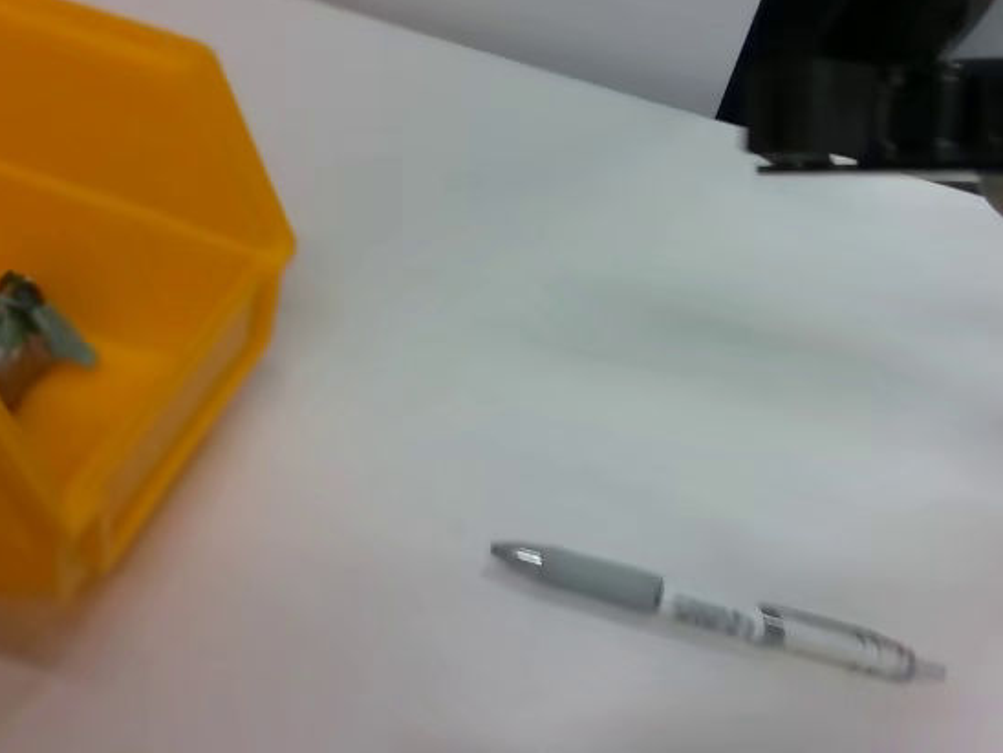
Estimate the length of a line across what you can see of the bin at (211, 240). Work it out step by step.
Real size ≈ 16.4 cm
Edge pixels: (114, 15), (114, 567)
Size in pixels = 567 - 15 = 552 px
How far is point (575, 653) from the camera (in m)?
0.344
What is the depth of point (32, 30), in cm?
34.3
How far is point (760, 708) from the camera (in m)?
0.343
